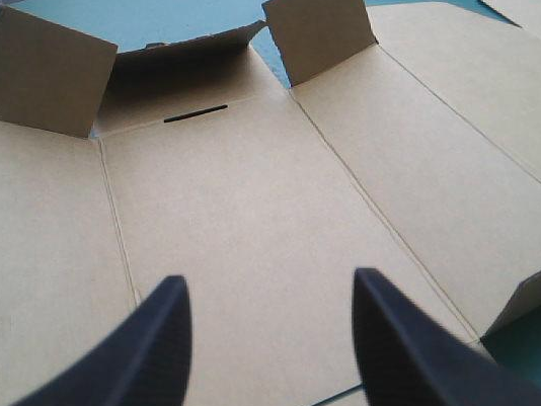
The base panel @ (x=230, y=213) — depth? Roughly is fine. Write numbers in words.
Thirty-six centimetres.
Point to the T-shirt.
No T-shirt visible.
